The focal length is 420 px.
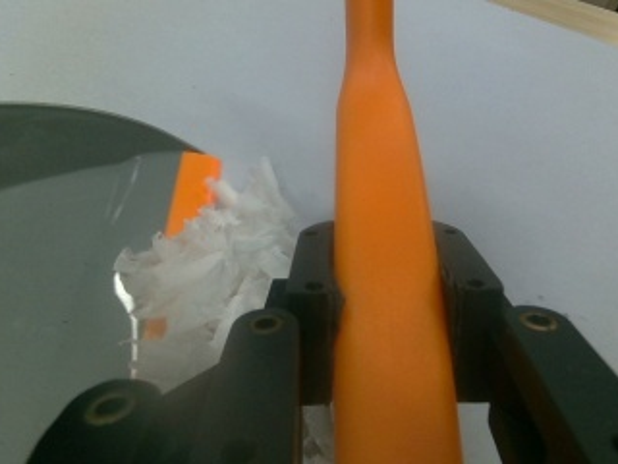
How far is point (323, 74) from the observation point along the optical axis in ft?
0.79

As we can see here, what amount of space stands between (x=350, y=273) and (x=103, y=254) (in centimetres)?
12.1

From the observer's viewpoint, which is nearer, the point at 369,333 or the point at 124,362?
the point at 369,333

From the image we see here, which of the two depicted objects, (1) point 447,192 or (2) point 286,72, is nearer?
(1) point 447,192

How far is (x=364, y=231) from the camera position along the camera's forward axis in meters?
0.10

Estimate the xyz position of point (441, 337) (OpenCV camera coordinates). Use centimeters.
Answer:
(2.6, 2.0, 7.9)

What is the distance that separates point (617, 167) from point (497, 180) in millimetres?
65

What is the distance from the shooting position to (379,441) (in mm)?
70

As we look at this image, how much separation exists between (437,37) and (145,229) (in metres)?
0.21

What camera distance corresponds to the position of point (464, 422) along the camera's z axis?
0.12m

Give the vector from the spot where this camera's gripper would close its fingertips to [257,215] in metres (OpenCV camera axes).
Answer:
(-0.039, -0.013, 0.068)

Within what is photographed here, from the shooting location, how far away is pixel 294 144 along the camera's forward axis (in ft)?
0.68

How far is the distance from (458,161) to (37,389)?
190 mm

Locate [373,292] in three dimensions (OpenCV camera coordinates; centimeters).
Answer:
(1.4, 1.3, 8.6)

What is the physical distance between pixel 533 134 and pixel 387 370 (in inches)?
7.32

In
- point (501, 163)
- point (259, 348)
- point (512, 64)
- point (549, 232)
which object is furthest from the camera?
point (512, 64)

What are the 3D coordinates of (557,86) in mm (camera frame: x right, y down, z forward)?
(146, -86, 234)

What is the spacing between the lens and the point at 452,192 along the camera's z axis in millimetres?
187

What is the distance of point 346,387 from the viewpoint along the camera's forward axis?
77 millimetres

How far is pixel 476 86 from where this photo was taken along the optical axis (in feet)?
0.77

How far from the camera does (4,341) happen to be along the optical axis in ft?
0.50

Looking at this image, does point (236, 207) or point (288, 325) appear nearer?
point (288, 325)

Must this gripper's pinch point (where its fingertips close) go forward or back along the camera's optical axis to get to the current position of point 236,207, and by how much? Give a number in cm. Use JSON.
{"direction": "forward", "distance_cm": 7.0}

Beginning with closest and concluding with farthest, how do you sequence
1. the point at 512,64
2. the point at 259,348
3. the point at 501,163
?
1. the point at 259,348
2. the point at 501,163
3. the point at 512,64

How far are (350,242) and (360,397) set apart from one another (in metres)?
0.04

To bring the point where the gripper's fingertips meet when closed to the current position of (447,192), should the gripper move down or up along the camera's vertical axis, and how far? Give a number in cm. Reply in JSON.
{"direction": "up", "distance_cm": 2.4}

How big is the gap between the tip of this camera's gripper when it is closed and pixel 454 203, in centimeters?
8.8
